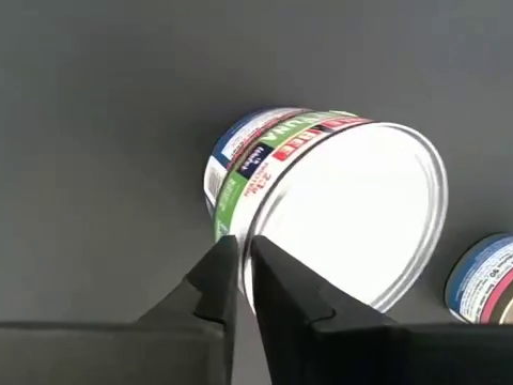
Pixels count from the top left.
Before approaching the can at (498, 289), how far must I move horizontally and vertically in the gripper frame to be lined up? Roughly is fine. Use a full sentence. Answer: The in-plane displacement from the gripper axis to the can at (498, 289) amounts to 19cm to the right and 8cm down.
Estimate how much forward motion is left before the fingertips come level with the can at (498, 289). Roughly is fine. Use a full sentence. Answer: The remaining forward travel before the fingers are even with the can at (498, 289) is 10cm.
